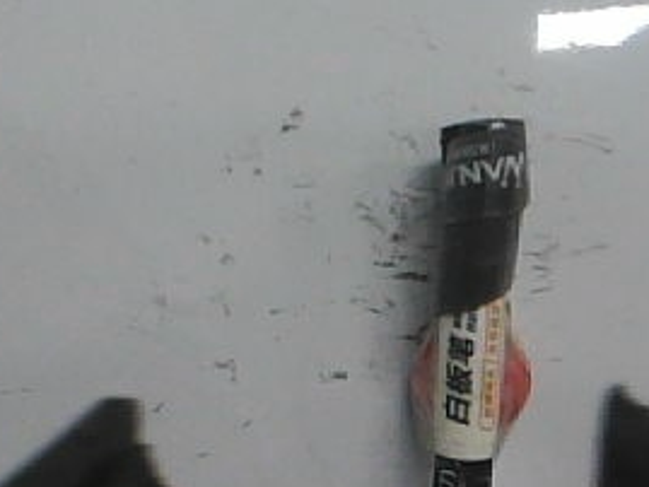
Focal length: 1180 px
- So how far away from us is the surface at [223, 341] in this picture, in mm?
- approximately 314 millimetres
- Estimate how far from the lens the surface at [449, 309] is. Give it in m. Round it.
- approximately 0.28 metres
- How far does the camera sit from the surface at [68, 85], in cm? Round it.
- approximately 31 centimetres
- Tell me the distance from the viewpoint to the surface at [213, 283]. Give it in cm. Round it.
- approximately 31 centimetres
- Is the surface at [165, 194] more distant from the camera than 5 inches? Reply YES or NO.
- YES
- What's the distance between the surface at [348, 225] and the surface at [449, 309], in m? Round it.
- approximately 0.04 metres
